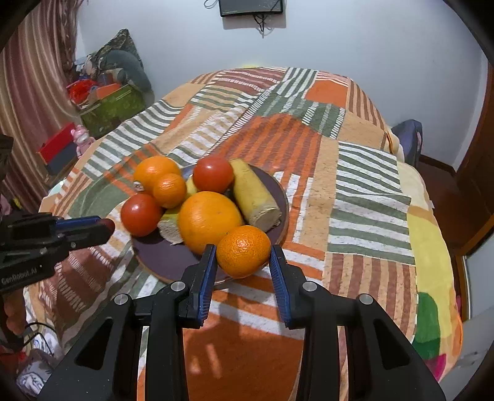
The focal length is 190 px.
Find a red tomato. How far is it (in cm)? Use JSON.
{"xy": [213, 171], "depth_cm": 19.1}
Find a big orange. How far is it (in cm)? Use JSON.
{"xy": [208, 215], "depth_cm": 16.1}
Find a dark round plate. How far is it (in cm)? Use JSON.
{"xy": [167, 261], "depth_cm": 18.4}
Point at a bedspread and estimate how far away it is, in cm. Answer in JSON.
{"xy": [364, 230], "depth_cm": 19.6}
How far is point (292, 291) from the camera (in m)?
0.076
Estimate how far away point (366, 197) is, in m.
0.210
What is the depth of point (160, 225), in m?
0.193
